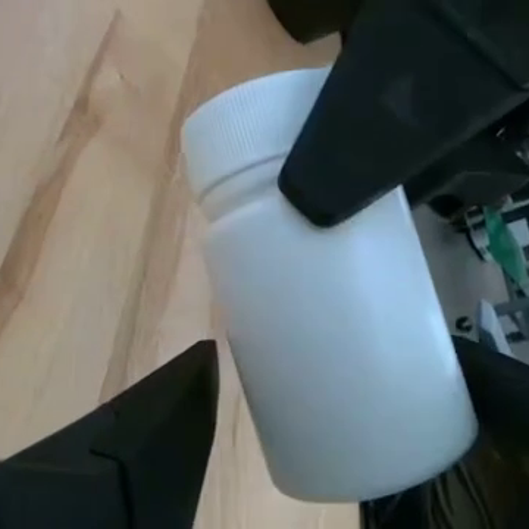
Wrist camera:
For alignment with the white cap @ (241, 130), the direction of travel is left.
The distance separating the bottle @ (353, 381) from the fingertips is 1.3in.
